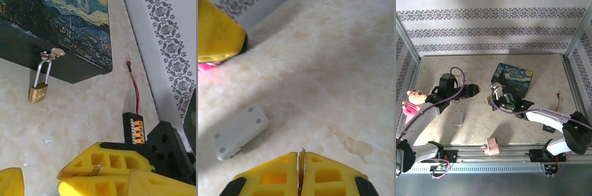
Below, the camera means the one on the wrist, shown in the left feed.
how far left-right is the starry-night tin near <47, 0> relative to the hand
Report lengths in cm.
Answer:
left: 3.8 centimeters
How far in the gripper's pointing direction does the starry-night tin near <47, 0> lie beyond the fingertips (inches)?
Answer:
about 10.9 inches
